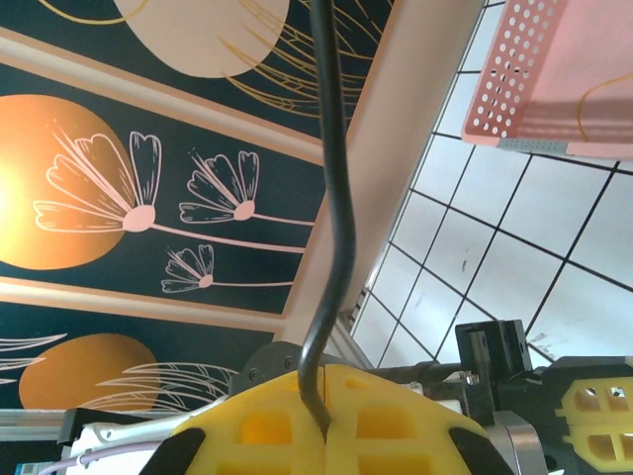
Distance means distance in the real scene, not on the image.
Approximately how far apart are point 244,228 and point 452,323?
1.245 feet

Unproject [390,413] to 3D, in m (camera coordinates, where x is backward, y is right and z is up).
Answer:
(-0.070, 0.013, -0.031)

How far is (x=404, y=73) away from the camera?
2.240 feet

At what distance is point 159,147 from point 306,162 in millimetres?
241

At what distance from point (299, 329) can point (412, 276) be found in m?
0.298

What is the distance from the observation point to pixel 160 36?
55.0cm

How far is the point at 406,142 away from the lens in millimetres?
730

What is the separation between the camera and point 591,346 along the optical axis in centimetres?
37.3

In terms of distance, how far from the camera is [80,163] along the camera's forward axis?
576 millimetres

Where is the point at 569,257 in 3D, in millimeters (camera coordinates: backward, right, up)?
(-410, 268, -17)

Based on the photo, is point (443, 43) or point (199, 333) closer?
point (443, 43)

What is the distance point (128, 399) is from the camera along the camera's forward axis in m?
0.757

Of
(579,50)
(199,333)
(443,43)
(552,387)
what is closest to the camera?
(552,387)

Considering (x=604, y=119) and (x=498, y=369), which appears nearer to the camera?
(x=498, y=369)

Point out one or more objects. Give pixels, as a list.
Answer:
- black strand (336, 197)

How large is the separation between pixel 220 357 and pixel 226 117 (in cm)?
46.4

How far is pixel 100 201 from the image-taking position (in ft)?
1.982

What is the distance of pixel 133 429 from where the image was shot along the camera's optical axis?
345 millimetres
